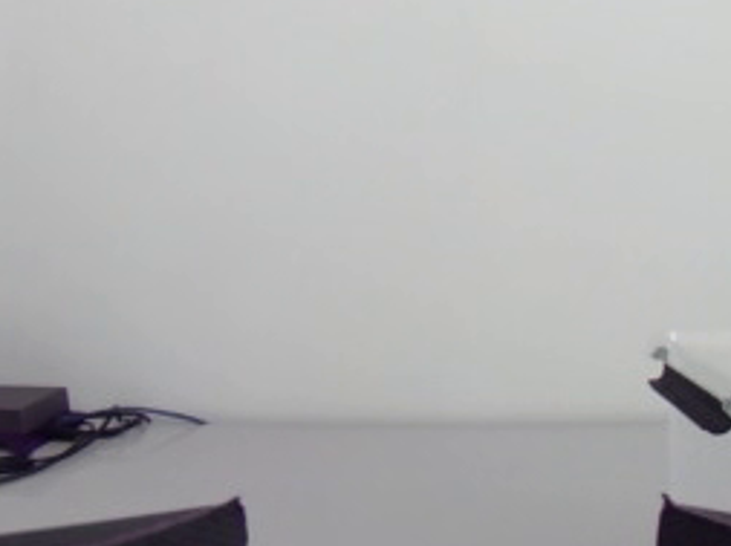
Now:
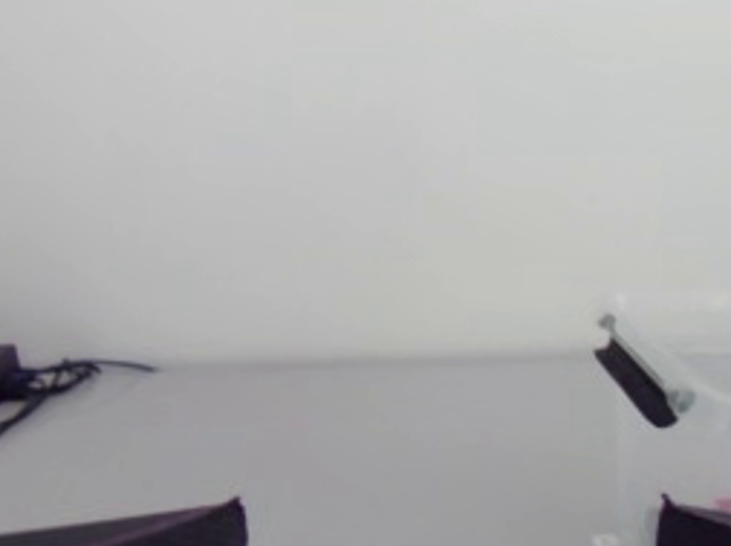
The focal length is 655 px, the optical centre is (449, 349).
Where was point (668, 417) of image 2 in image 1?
[725, 422]
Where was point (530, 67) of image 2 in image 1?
[579, 136]
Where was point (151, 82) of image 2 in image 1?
[215, 139]
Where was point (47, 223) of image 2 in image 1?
[106, 271]
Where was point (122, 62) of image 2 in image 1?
[187, 118]
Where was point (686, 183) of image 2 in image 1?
[730, 249]
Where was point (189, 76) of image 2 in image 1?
[251, 135]
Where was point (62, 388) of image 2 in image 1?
[110, 432]
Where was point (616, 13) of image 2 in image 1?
[660, 82]
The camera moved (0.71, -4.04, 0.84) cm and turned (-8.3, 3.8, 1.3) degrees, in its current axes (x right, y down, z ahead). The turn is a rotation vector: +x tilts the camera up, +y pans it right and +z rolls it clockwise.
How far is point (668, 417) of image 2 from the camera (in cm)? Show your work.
In image 1: (725, 422)
Lens distortion: too large to triangulate
Estimated depth ≈ 28.3 cm
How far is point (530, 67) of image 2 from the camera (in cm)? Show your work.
In image 1: (579, 136)
Lens distortion: too large to triangulate
Estimated depth ≈ 69.3 cm
